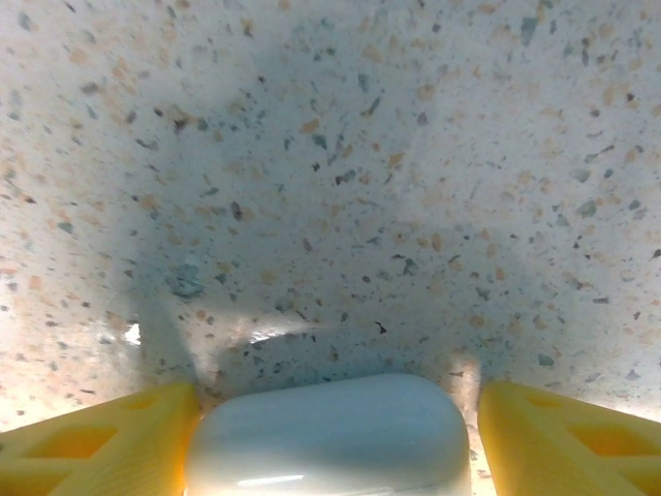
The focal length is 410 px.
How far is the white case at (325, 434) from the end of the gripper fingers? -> 1.6cm
